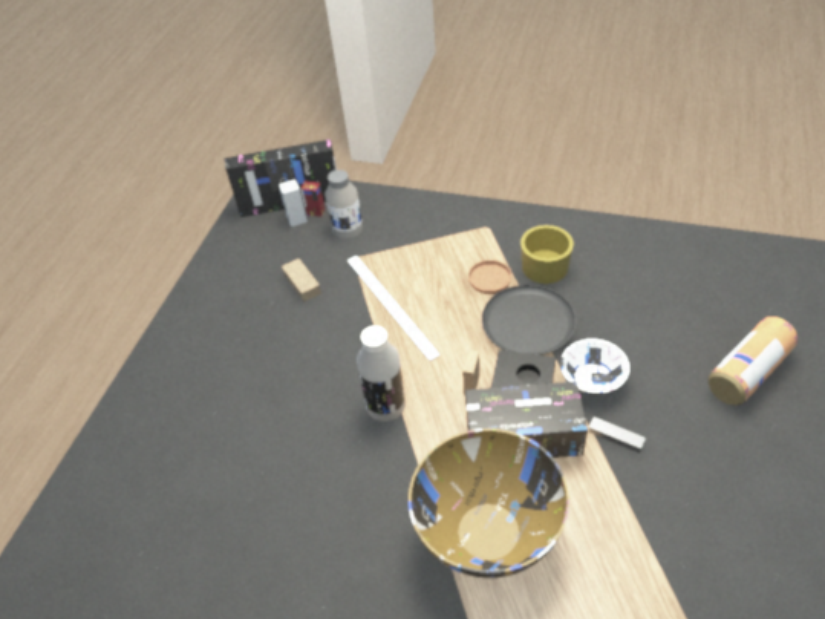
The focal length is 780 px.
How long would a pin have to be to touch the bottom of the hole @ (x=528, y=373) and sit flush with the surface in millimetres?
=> 14 millimeters
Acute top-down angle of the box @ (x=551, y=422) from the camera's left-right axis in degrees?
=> 2°
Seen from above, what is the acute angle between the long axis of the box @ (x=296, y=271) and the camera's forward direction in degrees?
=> 27°
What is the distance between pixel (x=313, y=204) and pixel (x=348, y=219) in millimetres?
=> 84 millimeters
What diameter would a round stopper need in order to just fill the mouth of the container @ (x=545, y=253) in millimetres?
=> 66 millimeters
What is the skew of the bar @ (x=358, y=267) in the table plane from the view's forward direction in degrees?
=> 27°
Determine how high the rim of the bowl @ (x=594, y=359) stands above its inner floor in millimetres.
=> 29 millimeters
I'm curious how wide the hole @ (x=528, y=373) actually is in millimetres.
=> 32 millimeters
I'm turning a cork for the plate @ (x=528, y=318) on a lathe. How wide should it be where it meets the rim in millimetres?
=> 130 millimeters
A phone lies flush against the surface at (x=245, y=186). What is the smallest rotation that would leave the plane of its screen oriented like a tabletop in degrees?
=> 90°
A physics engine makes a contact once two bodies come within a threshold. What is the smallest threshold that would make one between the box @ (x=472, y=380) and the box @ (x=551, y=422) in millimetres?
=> 28 millimeters
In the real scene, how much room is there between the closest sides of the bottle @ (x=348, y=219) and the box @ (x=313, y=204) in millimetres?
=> 28 millimeters
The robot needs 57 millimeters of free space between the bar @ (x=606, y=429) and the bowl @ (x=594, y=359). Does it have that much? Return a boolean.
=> false
